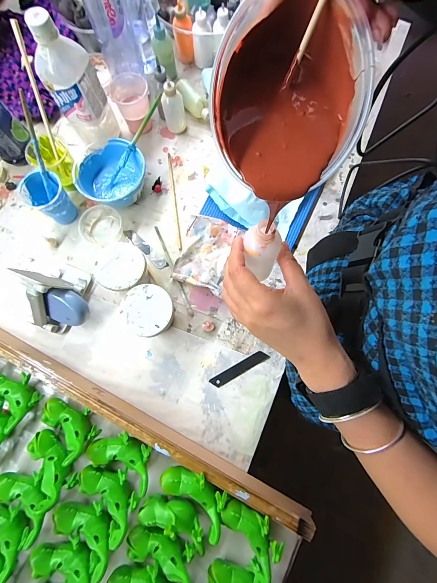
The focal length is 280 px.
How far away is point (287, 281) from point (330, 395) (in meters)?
0.11

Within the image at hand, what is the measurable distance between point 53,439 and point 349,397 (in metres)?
0.40

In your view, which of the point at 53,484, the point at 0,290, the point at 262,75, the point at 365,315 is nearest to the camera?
the point at 262,75

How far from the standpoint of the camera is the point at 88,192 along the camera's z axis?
0.47 meters

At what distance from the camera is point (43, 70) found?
0.38m

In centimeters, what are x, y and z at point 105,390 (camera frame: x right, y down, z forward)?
(-17.4, 15.2, 42.6)

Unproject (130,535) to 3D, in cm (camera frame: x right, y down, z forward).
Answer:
(-11.4, 31.7, 36.1)

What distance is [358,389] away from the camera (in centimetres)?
23.6

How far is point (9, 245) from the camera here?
0.49 m

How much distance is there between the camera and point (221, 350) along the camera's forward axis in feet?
1.45

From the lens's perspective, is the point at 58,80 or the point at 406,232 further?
the point at 58,80

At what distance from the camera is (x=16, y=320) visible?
463 millimetres

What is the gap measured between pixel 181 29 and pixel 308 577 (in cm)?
178.0

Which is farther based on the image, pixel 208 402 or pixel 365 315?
pixel 208 402

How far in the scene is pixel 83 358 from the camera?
0.44 metres

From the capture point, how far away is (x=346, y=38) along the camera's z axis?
17.7cm

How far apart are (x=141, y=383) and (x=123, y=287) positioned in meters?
0.15

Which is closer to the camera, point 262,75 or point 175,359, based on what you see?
point 262,75

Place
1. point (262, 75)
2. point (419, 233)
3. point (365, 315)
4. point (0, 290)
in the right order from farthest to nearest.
point (0, 290)
point (365, 315)
point (262, 75)
point (419, 233)

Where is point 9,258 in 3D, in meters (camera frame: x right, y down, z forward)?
(-0.362, -0.058, 0.481)

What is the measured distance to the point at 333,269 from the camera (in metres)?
0.33

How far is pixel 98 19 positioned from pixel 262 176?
0.46 meters

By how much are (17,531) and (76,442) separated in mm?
143
